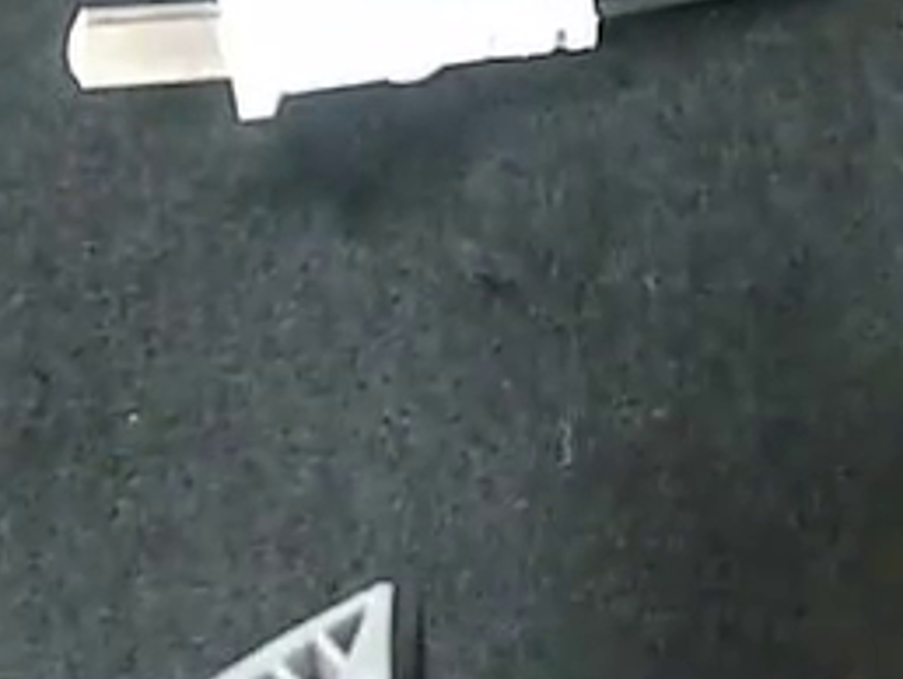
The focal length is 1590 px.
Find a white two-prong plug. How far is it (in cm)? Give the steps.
Location: (337, 26)
Edge pixels: (76, 27), (540, 57)
Size in pixels = sqrt((540 - 76)^2 + (57 - 27)^2) = 465 px
True size ≈ 4.9 cm
Depth = focal length * true size / size in pixels = 1590 * 4.9 / 465 = 16.8 cm
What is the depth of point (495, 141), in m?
0.172
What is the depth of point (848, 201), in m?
0.169
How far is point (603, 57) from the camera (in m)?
0.172
